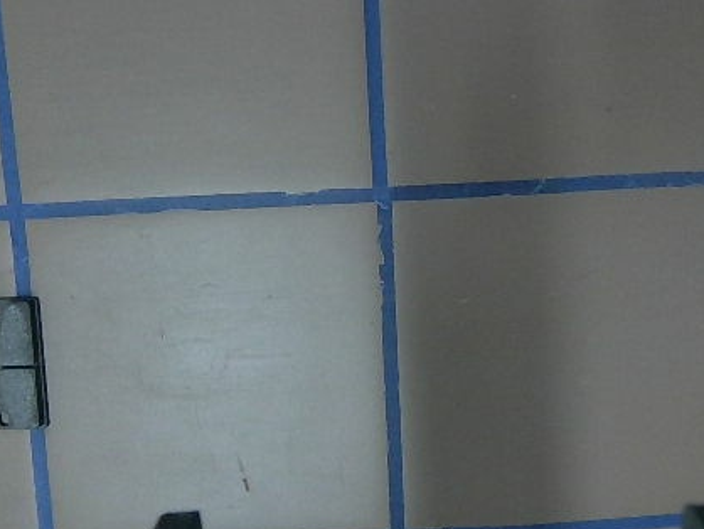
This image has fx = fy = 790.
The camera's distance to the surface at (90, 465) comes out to 55 cm.
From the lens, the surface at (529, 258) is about 52 cm away.
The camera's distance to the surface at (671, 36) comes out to 49 cm.
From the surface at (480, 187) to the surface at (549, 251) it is 6 cm.
